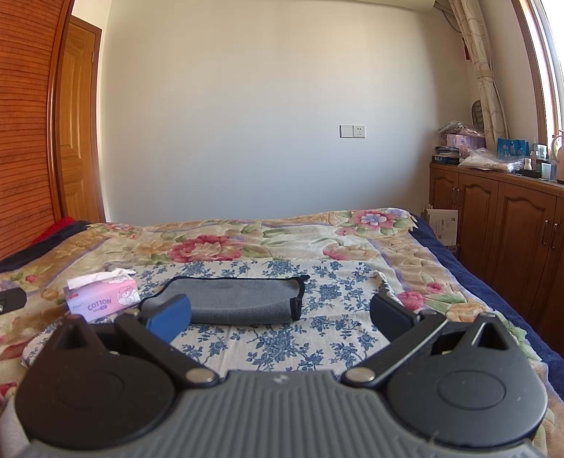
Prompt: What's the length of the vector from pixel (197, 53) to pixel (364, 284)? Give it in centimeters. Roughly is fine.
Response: about 186 centimeters

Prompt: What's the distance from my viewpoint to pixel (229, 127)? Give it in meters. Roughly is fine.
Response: about 1.71 meters

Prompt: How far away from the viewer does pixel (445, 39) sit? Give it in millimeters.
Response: about 1406 millimeters

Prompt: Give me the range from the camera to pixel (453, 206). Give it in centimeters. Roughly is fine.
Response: about 143 centimeters

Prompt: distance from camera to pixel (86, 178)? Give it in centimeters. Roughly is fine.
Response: about 163 centimeters

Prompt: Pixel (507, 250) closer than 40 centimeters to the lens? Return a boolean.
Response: false

